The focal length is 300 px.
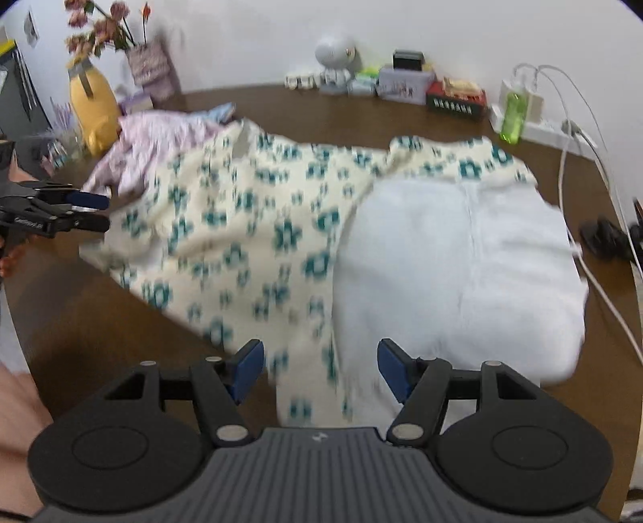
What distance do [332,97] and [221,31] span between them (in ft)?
1.373

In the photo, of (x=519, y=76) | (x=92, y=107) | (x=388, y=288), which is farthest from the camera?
(x=92, y=107)

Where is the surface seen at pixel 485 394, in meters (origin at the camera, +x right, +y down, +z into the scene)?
(0.044, 0.032, 0.068)

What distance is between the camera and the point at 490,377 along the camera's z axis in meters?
0.077

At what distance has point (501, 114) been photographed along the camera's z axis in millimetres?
388

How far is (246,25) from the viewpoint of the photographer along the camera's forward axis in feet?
1.812

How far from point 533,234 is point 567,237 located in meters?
0.049

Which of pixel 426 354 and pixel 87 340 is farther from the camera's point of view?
pixel 87 340

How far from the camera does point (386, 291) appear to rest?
241mm

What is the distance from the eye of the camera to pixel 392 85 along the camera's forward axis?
483 millimetres

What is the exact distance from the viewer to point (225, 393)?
72mm

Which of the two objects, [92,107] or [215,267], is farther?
[92,107]

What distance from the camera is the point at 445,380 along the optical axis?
80 mm

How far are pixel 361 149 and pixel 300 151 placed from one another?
0.280ft

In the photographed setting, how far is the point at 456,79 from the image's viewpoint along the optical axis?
46.5cm

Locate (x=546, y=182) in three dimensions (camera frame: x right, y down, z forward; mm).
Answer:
(308, -125, 317)

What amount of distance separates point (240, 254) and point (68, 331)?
0.235m

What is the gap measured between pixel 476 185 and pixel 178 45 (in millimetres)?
946

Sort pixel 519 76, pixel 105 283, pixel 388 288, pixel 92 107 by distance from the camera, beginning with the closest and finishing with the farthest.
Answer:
pixel 388 288 → pixel 105 283 → pixel 519 76 → pixel 92 107

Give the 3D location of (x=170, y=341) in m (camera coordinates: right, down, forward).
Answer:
(-0.133, 0.059, 0.237)

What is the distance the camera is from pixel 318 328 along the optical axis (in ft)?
0.751

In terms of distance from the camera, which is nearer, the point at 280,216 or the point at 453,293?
the point at 453,293

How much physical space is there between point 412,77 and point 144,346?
58.3cm
